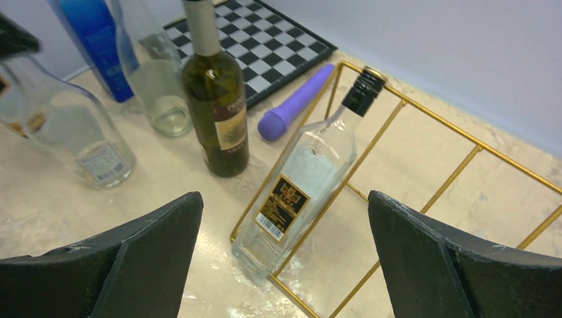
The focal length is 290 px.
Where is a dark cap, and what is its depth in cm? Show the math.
Pixel: (366, 89)
Edge pixels: (352, 111), (375, 74)
Size in pixels = sqrt((375 - 352)^2 + (111 - 74)^2) = 44 px
Actual size ≈ 4.3 cm
Depth = focal length * actual size / size in pixels = 290 * 4.3 / 44 = 28.3 cm
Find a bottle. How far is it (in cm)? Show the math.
Pixel: (211, 75)
Edge pixels: (186, 92), (243, 81)
Size in pixels = sqrt((243 - 186)^2 + (92 - 81)^2) = 58 px
Actual size ≈ 6.7 cm
Depth = focal length * actual size / size in pixels = 290 * 6.7 / 58 = 33.5 cm
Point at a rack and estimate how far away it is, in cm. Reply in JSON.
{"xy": [280, 284], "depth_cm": 38.6}
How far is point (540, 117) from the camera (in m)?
0.542
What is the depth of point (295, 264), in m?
0.407
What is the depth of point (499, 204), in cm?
47.9
